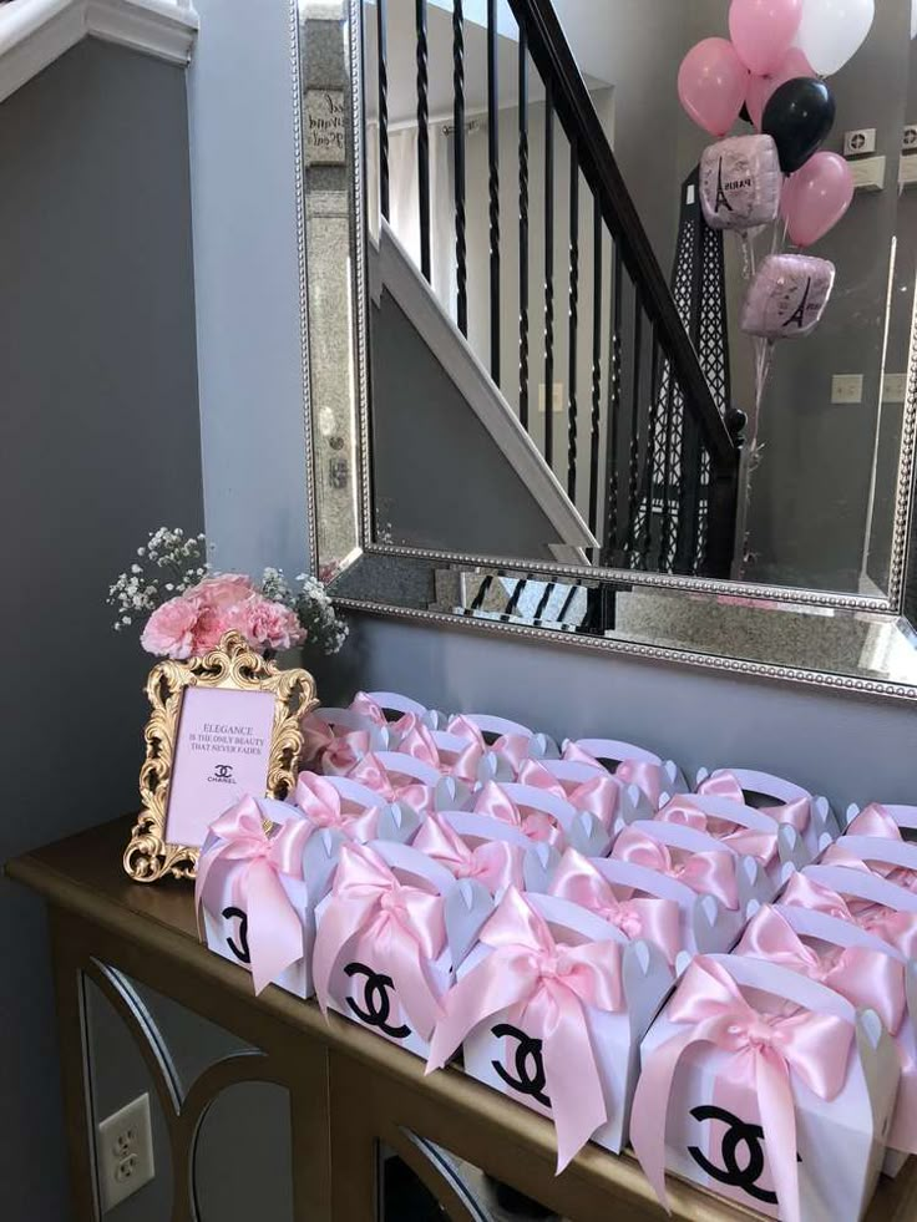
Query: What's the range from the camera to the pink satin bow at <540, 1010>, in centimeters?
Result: 78.9
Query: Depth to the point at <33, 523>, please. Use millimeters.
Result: 1173
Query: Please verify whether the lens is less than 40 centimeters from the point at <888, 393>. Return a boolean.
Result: false
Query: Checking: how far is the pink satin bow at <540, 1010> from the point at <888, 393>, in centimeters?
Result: 46.9
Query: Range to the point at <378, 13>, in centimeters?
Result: 112.6
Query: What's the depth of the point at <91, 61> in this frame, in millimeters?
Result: 1164
